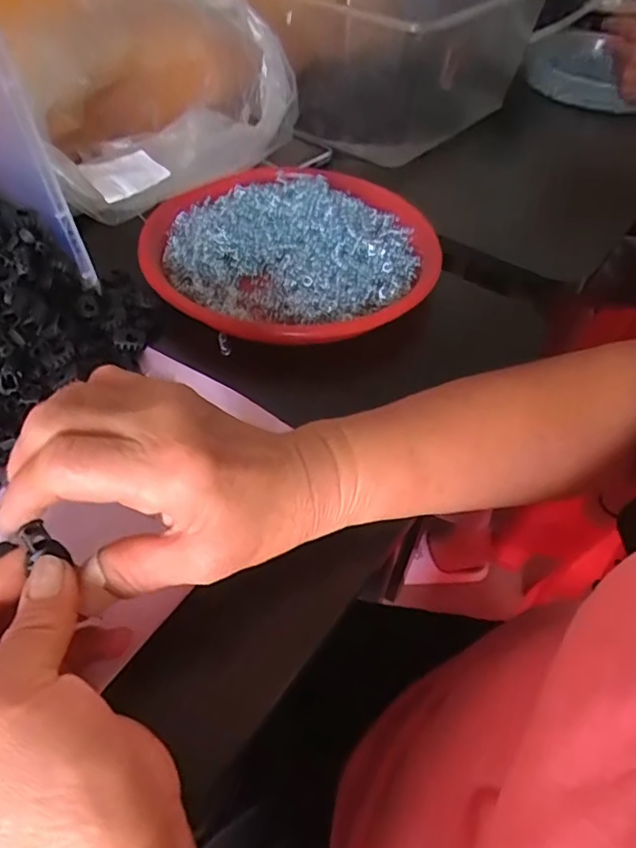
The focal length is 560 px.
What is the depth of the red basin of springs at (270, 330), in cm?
46.1
